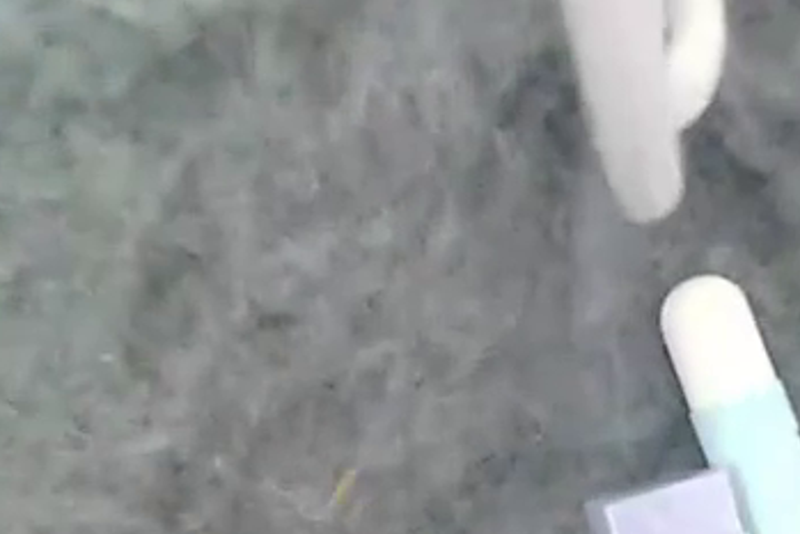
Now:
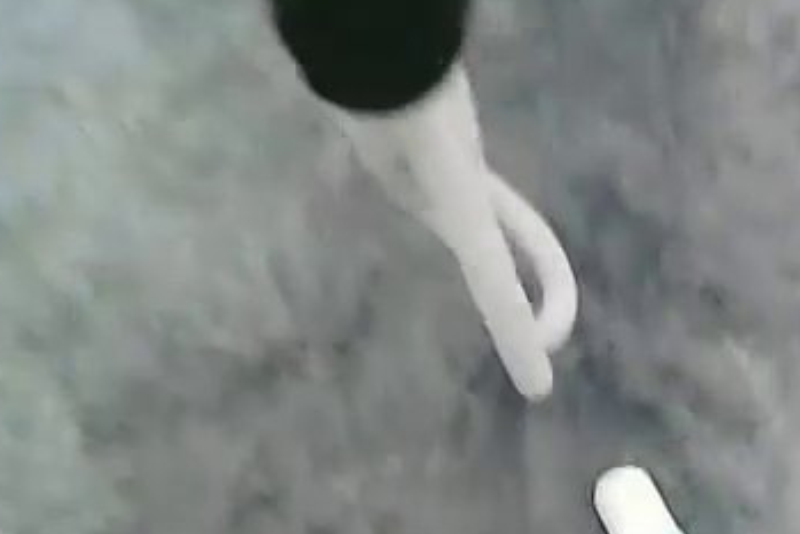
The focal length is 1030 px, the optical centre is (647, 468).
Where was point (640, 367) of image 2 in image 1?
[753, 114]
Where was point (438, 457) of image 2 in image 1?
[447, 225]
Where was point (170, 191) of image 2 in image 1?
out of view
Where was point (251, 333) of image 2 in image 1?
out of view
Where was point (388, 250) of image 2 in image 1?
out of view
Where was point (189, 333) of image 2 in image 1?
out of view
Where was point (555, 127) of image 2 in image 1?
out of view
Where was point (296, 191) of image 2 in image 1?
out of view
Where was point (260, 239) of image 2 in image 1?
out of view
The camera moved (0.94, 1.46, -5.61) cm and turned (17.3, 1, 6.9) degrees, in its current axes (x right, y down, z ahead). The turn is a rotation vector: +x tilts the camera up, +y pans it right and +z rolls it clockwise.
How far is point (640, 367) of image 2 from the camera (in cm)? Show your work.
Same point in image 1: (753, 114)
Lens distortion: small
With the camera's turn undone = (753, 114) rotated by (-17.3, -1, -6.9) degrees = (707, 429)
Shift in x = 707 - 640 = 67 px
Pixels from centre = 707 - 647 = 60 px
Depth = (focal length * move right - pixels from centre * move ahead) / shift = (1030 * 0.94 - 60 * (-5.61)) / 67 = (968.2 - (-336.6)) / 67 = 1304.8 / 67 = 19.5 cm
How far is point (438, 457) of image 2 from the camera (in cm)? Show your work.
Same point in image 1: (447, 225)
Lens distortion: small
With the camera's turn undone = (447, 225) rotated by (-17.3, -1, -6.9) degrees = (424, 566)
Shift in y = 566 - 457 = 109 px
Pixels from centre = 566 - 468 = 98 px
Depth = (focal length * move down - pixels from centre * move ahead) / shift = (1030 * 1.46 - 98 * (-5.61)) / 109 = (1503.8 - (-549.78)) / 109 = 2053.58 / 109 = 18.8 cm
